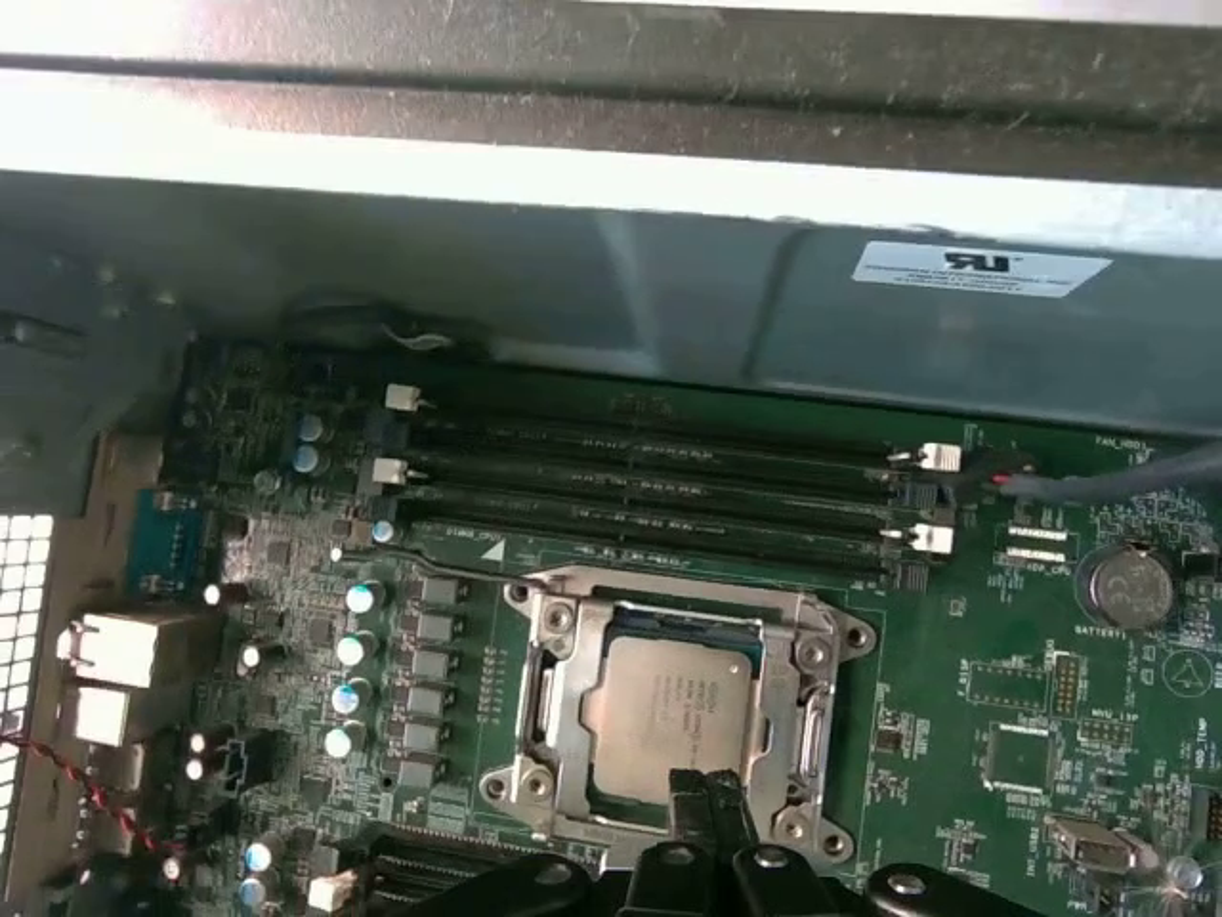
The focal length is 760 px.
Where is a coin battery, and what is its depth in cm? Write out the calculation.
Position in the image: (1121, 583)
Edge pixels: (1087, 587), (1173, 587)
Size in pixels = 1173 - 1087 = 86 px
True size ≈ 2.1 cm
Distance = focal length · true size / size in pixels = 760 · 2.1 / 86 = 18.6 cm
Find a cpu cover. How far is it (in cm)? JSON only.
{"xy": [816, 711], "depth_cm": 19.8}
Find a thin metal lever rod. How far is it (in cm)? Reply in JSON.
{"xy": [421, 562], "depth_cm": 21.5}
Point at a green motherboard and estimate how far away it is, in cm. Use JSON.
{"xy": [1032, 707], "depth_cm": 19.9}
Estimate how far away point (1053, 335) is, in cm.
12.8
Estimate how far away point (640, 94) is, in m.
0.066
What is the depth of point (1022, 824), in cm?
19.7
